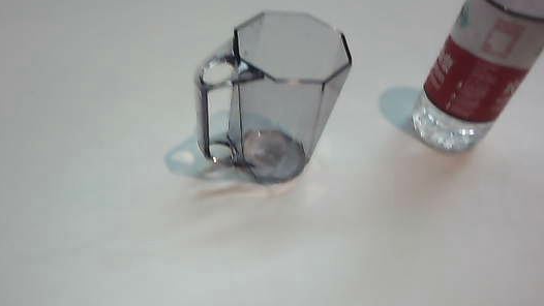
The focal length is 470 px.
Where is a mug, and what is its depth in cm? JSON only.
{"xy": [280, 94], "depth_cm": 30.4}
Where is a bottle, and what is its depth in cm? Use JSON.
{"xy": [483, 56], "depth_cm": 34.5}
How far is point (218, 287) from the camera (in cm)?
31.7
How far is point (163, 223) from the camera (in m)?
0.346
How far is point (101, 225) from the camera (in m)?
0.341
